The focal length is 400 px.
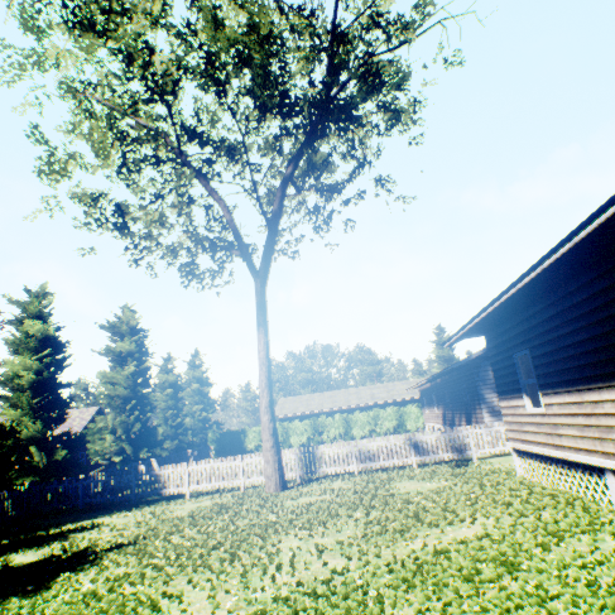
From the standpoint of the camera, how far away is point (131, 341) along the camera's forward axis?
110ft

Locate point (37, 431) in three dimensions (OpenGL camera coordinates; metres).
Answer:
(-14.53, -6.73, -21.82)

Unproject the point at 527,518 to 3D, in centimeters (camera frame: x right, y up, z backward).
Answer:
(435, -419, -771)

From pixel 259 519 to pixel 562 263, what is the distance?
378 inches

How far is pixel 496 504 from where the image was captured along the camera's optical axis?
9034mm

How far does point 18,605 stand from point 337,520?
6.32 metres

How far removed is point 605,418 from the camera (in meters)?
7.23

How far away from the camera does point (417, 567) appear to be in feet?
19.8

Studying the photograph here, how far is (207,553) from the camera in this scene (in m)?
8.24

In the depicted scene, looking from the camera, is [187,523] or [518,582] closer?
[518,582]

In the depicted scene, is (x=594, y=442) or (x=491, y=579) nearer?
(x=491, y=579)

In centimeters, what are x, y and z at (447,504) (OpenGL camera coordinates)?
(343, -484, -959)

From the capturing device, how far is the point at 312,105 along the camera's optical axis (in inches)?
662

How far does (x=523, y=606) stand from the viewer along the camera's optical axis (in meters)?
4.44

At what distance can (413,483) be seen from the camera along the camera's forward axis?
43.6 feet

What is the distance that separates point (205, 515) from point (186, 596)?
20.8ft

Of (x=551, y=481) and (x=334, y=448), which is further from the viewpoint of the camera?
(x=334, y=448)

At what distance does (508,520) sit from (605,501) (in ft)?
6.45

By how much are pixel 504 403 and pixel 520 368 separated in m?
1.88

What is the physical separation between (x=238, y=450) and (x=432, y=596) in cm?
3986

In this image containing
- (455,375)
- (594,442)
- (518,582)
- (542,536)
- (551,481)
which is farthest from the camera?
(455,375)

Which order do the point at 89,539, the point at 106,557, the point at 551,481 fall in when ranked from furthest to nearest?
the point at 89,539, the point at 551,481, the point at 106,557

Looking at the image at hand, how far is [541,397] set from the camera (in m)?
9.69
